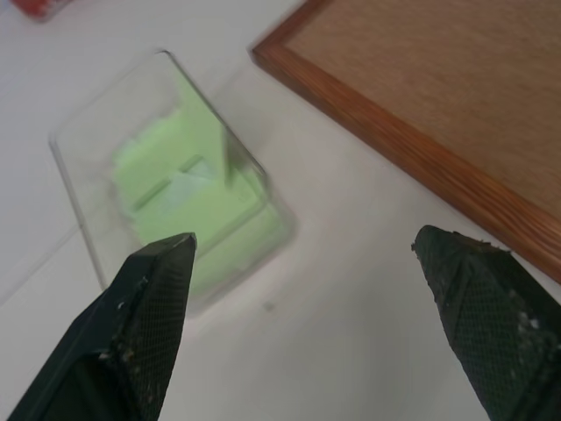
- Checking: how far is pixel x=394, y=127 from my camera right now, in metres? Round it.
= 0.21
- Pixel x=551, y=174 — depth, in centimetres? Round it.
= 17
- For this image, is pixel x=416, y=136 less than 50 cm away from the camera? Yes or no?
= Yes
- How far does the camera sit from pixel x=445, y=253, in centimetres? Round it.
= 8
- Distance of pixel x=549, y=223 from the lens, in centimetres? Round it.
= 16
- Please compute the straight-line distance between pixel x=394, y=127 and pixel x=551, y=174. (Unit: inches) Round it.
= 3
